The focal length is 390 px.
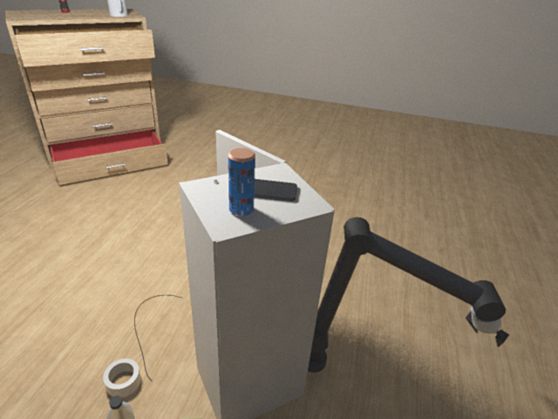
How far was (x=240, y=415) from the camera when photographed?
1.141 m

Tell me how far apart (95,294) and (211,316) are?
85.6 cm

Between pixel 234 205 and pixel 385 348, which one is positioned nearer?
pixel 234 205

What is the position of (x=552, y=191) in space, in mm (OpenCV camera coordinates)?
(1696, -111, 2450)

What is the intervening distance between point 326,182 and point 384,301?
3.089 ft

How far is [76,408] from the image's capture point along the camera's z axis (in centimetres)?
118.3

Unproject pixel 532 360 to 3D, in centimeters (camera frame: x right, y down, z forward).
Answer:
(91.0, 54.4, 141.9)

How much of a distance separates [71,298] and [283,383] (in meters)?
0.912

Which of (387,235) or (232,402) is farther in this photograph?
(387,235)

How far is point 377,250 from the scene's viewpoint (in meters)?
1.016

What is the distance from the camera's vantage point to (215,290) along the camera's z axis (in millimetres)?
820

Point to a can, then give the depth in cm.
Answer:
[241, 182], 76.6 cm

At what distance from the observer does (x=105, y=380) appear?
1.212 meters

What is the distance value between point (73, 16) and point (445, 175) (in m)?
2.335

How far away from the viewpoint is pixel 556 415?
1.257m

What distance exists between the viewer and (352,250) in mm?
1027

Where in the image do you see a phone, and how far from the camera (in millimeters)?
[275, 189], 896 millimeters

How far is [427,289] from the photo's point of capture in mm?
1685

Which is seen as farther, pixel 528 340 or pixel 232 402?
pixel 528 340
